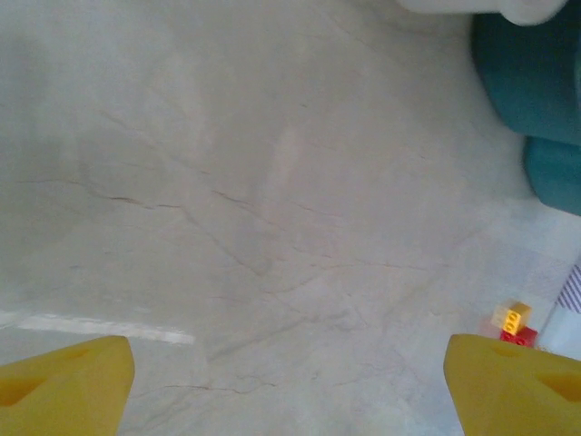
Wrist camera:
sideways move needed to align with the white plastic tub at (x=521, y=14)?
=> That's 0.103 metres to the right.
How far must you still advance to be level with the white plastic tub?
=> Still 0.110 metres.
